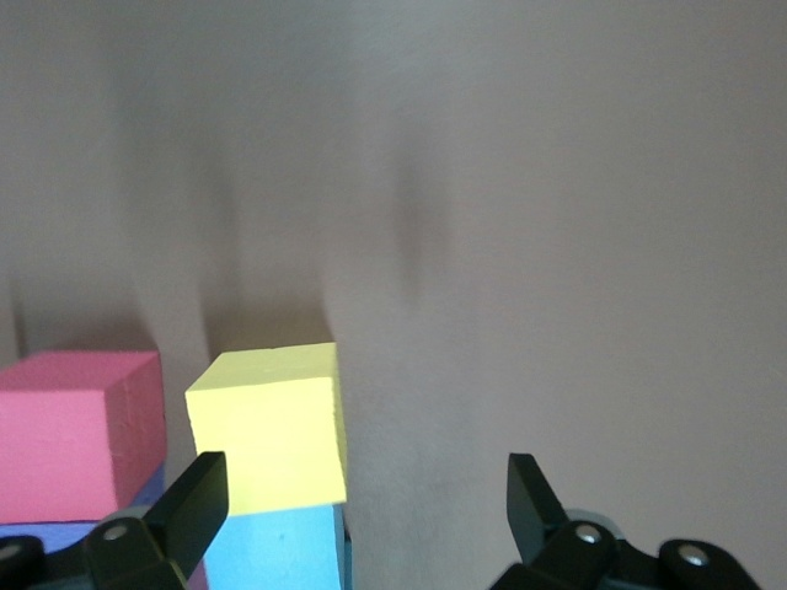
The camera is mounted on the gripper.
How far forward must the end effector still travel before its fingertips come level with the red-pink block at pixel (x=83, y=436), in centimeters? 3.4 cm
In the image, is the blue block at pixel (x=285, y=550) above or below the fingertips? Below
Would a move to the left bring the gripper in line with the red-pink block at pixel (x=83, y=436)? Yes
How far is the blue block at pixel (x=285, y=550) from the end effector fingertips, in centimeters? 7.4 cm
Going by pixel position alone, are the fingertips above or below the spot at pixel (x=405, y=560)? Above
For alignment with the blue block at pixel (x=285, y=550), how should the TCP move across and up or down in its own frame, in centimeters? 3.9 cm to the left, 5.1 cm down
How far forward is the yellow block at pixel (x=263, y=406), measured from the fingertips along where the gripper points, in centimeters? 2.5 cm
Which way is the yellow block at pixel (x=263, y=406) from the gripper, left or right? Left
